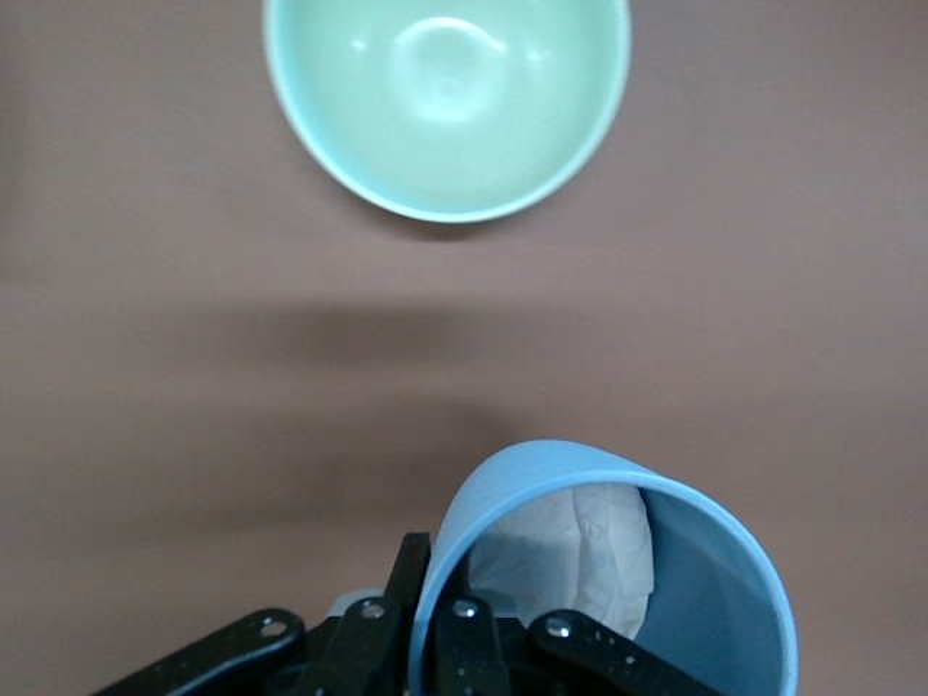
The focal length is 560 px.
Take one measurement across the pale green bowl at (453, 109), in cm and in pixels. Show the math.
Actual size ≈ 12.7 cm
Opposite edges: (284, 110), (615, 110)
Apparent size = 615 − 284 = 331 px
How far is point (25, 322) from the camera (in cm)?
26.0
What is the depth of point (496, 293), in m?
0.284
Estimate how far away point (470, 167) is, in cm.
25.4
